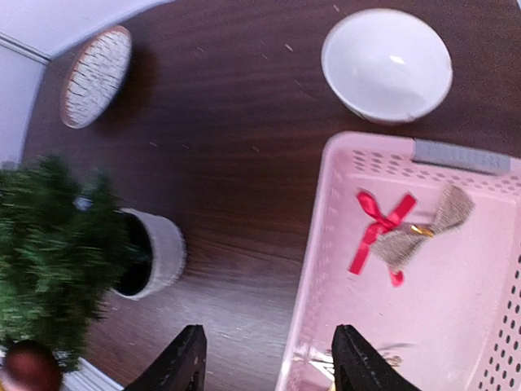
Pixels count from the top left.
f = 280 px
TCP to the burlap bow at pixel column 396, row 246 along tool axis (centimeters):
13.6
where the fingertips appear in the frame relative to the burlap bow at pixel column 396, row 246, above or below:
below
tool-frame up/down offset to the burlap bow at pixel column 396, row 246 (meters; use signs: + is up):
-0.054
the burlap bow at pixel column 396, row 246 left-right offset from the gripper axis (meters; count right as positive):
0.123
